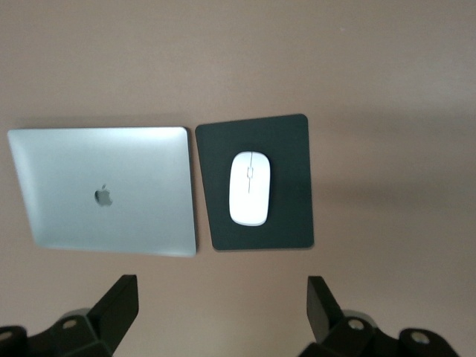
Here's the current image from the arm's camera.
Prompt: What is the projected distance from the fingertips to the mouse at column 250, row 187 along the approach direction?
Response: around 26.1 cm

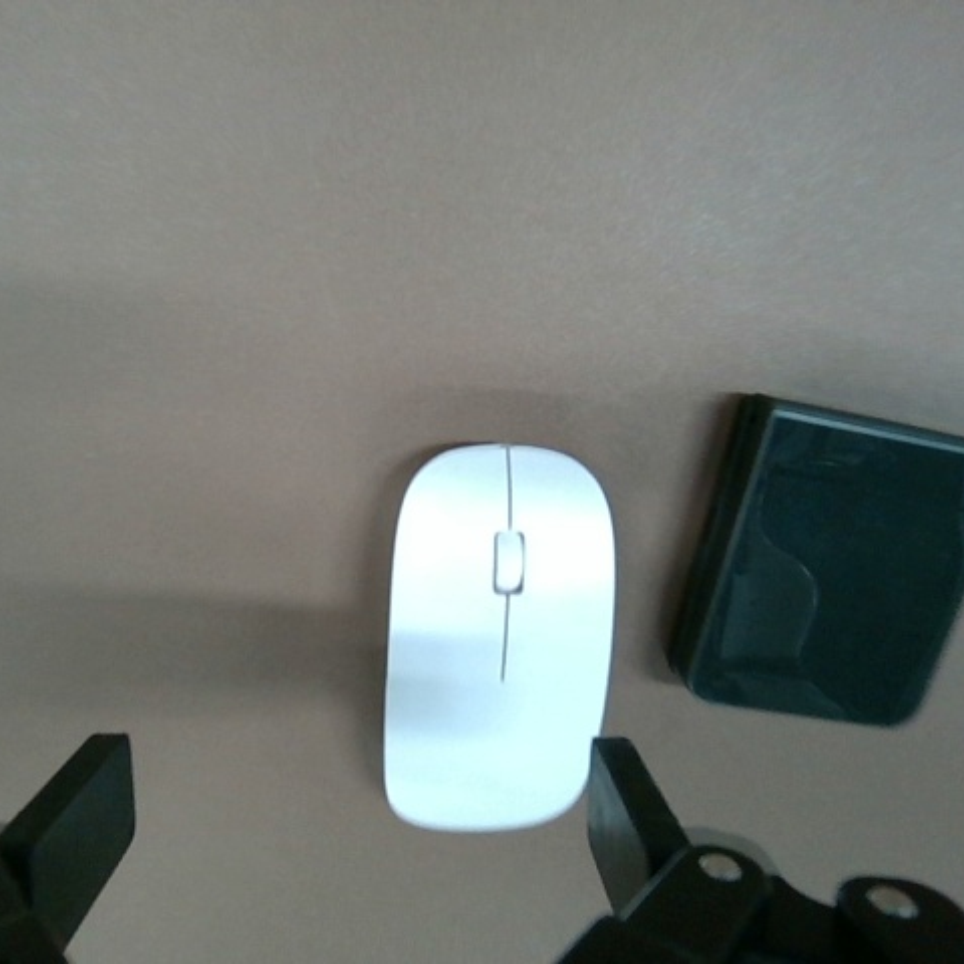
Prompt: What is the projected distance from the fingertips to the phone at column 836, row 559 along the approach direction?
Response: around 4.3 cm

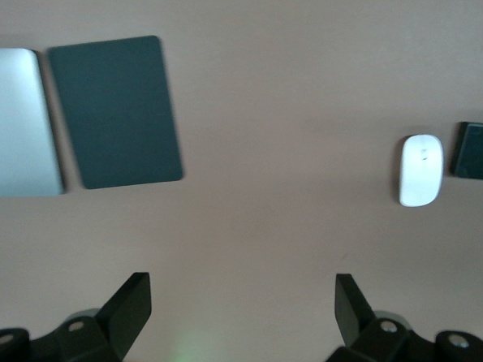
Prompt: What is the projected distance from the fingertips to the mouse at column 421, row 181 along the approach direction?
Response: around 30.6 cm

